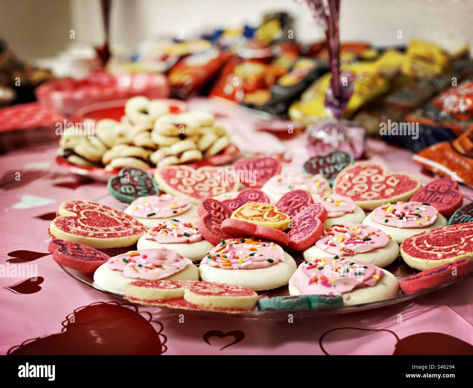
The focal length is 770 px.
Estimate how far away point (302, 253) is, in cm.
53.0
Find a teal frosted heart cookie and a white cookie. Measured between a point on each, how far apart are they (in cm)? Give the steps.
Teal frosted heart cookie: at (132, 184), depth ≈ 62.5 cm
White cookie: at (367, 292), depth ≈ 46.7 cm
Gap in the image plane ≈ 17.7 cm
Depth gap = 62.5 - 46.7 = 15.8 cm
Straight-line distance = √(gap in the image plane² + depth gap²) = √(17.7² + 15.8²) = 23.7 cm
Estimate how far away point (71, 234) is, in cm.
52.3
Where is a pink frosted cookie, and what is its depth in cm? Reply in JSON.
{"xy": [192, 295], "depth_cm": 45.3}
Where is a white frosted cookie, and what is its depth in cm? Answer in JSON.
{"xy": [345, 281], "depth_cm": 47.0}
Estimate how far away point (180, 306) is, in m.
0.452
